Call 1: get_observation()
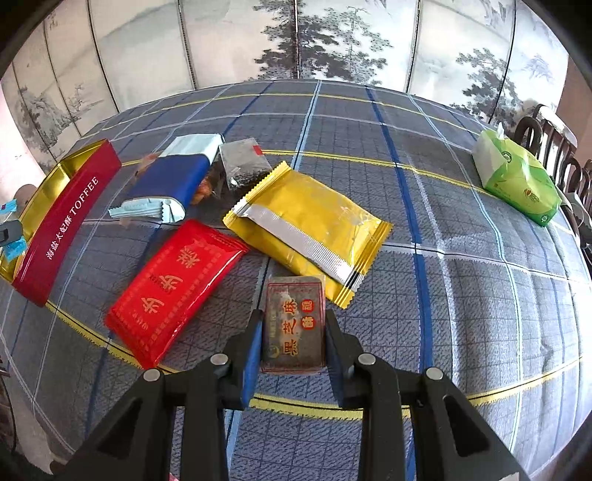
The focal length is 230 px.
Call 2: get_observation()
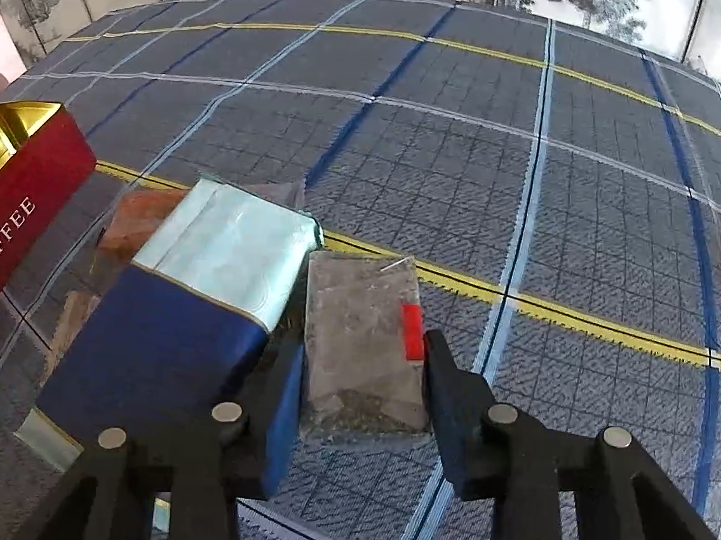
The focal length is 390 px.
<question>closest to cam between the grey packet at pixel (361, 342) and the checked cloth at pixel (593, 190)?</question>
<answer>The grey packet.</answer>
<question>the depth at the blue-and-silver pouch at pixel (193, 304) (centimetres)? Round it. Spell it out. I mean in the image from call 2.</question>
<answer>Eleven centimetres.</answer>
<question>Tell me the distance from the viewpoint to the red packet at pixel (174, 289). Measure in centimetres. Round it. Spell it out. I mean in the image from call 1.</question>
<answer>Thirteen centimetres.</answer>
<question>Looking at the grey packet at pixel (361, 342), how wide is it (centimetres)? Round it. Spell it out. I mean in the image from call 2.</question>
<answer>Three centimetres.</answer>
